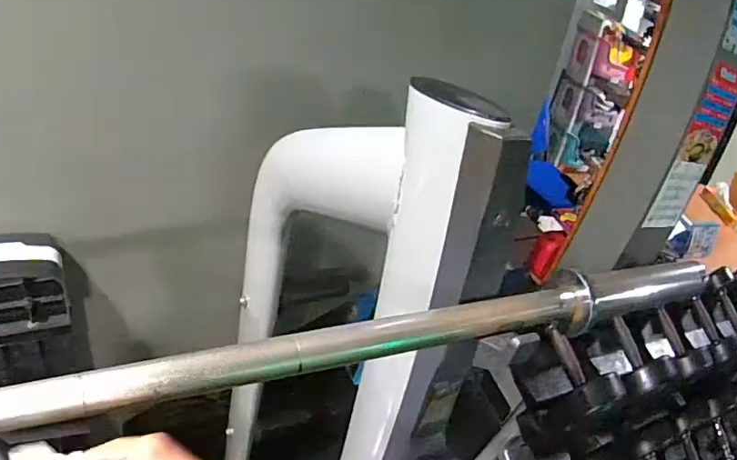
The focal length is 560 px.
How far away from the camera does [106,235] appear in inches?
34.52

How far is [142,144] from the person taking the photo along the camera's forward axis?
0.848 metres

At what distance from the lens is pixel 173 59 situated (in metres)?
0.840

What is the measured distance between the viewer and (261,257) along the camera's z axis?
997 mm

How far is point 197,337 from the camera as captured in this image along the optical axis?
1.154 meters

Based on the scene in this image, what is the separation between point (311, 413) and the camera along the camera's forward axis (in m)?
1.432

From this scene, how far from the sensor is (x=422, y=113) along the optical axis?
490 mm

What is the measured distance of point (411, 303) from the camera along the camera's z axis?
0.557 meters

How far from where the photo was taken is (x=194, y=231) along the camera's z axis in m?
0.966
